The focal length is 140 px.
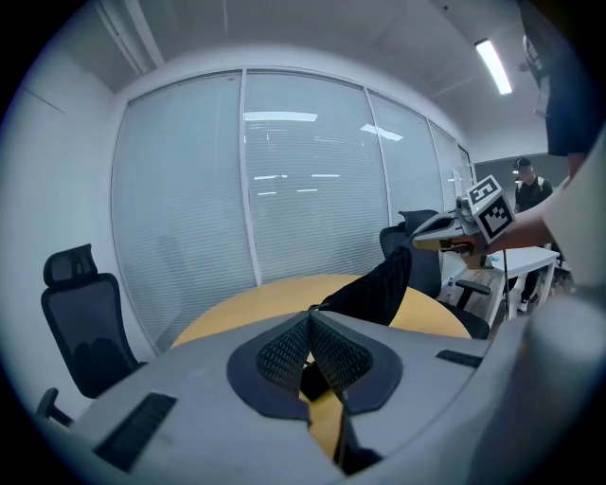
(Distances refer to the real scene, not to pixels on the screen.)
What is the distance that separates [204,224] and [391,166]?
149.2 cm

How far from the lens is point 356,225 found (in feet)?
3.311

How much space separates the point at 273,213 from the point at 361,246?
68.0 centimetres

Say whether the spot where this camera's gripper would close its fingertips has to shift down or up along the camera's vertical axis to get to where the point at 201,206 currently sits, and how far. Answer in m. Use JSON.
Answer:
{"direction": "up", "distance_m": 0.268}

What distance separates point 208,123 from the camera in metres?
0.663

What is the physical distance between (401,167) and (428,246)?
1.279m

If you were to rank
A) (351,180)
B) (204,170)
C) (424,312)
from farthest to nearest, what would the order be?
(351,180) > (204,170) > (424,312)

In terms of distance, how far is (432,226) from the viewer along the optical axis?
0.241 m

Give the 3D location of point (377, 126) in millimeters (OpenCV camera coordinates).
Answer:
(640, -1022, 975)

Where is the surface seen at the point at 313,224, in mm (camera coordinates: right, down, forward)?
(60, -119, 923)

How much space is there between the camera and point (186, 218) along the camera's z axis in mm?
707

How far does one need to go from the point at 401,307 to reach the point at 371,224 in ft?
2.381

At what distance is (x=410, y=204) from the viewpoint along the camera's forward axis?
3.765 ft

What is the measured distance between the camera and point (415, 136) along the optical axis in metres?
1.120

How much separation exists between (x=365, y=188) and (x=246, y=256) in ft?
3.191

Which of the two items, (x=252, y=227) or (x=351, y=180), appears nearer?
(x=252, y=227)

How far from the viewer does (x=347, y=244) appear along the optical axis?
1004 mm

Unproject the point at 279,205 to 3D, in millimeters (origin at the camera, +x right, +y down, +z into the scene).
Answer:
(-152, -228, 854)

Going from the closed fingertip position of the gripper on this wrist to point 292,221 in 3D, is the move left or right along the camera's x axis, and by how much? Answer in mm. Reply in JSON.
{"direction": "left", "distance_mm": 86}

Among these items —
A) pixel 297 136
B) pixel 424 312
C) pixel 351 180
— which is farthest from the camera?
pixel 351 180

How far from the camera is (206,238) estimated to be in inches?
29.79

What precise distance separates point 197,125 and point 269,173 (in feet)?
2.017

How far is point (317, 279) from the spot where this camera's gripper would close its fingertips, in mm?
758

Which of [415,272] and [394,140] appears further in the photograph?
[394,140]

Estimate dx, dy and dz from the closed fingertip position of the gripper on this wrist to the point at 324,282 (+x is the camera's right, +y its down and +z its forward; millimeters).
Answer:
(104, 177, 680)

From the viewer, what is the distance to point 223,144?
2.351 feet
